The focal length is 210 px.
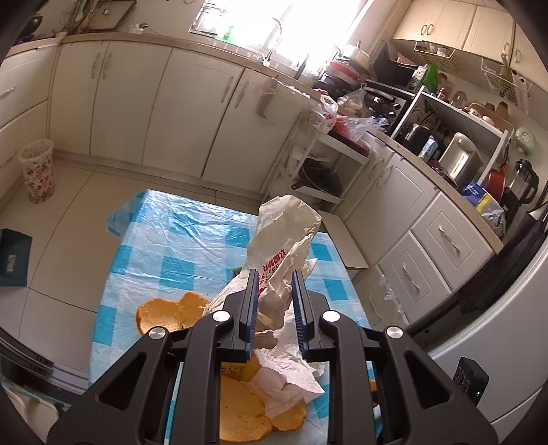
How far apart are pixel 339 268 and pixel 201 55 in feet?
3.346

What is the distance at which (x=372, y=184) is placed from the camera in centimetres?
98.5

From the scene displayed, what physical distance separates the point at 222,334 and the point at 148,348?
0.029 m

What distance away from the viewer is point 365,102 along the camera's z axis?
1.266 m

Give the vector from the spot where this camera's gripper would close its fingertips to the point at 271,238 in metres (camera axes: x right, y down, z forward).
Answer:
(-0.001, -0.023, 0.023)

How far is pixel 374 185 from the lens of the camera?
97.3cm

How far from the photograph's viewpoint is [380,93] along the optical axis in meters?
1.103

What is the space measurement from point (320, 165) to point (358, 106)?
462mm

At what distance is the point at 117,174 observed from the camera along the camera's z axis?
943 millimetres

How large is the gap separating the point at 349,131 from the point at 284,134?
34.8cm

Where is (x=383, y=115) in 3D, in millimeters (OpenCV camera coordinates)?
(721, -697, 1104)

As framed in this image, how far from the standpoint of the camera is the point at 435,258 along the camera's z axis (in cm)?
62.0

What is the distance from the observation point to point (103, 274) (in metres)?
0.575

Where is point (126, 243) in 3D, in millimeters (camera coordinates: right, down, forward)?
(-241, 34, 286)

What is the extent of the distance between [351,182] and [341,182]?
78mm

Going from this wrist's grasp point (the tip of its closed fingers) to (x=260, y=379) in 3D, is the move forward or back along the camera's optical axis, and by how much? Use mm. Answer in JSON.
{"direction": "forward", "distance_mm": 68}

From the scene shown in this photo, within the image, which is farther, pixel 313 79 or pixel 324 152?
pixel 313 79

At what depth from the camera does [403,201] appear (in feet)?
2.655

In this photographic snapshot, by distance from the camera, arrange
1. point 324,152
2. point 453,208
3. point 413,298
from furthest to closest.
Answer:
1. point 324,152
2. point 413,298
3. point 453,208

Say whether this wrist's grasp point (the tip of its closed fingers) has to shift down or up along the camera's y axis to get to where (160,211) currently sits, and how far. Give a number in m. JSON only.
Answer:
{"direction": "up", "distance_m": 0.057}

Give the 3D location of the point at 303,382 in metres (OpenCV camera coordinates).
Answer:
(0.035, 0.181, 0.186)

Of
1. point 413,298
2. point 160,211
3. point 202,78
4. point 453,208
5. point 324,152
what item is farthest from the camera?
point 324,152

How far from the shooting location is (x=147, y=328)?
19.4 cm

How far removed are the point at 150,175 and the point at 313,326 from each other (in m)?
1.274

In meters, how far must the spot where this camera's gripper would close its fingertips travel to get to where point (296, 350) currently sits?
0.173

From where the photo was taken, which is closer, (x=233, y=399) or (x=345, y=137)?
(x=233, y=399)

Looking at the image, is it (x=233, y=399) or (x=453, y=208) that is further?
(x=453, y=208)
